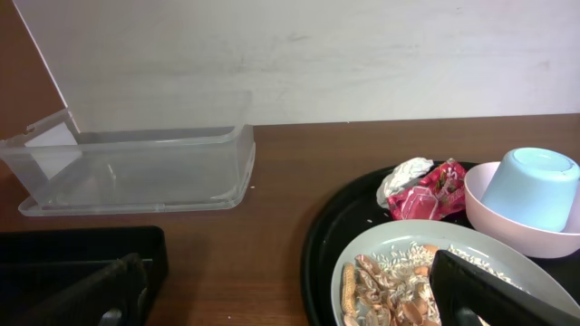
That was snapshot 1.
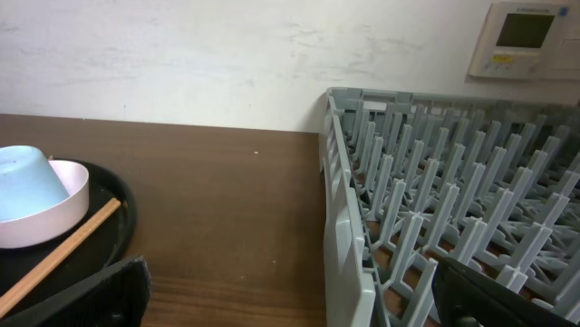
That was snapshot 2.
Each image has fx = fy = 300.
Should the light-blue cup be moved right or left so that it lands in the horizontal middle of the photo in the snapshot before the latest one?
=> left
